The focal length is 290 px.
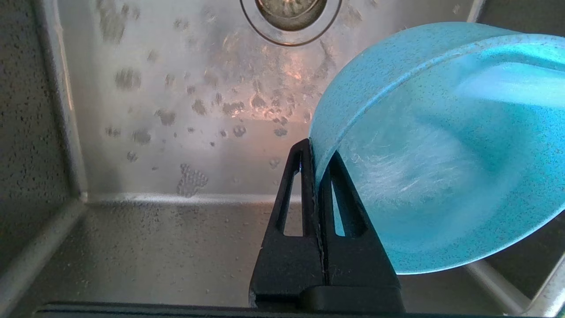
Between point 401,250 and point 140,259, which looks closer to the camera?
point 401,250

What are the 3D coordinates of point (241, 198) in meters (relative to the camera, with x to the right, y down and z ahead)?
(-0.057, 0.050, 0.401)

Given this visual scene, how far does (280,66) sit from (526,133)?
274 millimetres

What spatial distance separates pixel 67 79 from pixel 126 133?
7.8 cm

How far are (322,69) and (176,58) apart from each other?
7.05 inches

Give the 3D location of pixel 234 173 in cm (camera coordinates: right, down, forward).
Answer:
(-6.6, 1.5, 39.7)

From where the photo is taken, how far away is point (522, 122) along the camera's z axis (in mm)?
136

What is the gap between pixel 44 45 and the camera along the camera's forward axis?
0.918 ft

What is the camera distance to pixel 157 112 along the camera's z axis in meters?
0.343

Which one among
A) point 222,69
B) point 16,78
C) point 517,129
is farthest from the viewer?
point 222,69

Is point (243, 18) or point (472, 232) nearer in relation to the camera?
point (472, 232)

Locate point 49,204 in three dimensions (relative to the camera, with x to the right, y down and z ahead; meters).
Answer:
(-0.251, 0.045, 0.306)

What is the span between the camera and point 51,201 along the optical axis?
0.311 meters

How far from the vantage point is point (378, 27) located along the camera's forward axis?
364 mm

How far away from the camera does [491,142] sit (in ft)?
0.489

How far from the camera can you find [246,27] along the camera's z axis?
1.079ft

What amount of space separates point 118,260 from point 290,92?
0.906ft

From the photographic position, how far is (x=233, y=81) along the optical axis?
351mm

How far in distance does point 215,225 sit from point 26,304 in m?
0.181

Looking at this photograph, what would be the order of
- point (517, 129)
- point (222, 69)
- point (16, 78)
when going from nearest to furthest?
point (517, 129) → point (16, 78) → point (222, 69)

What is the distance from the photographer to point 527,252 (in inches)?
11.81

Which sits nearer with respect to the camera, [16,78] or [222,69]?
[16,78]

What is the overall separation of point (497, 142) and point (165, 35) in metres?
0.316
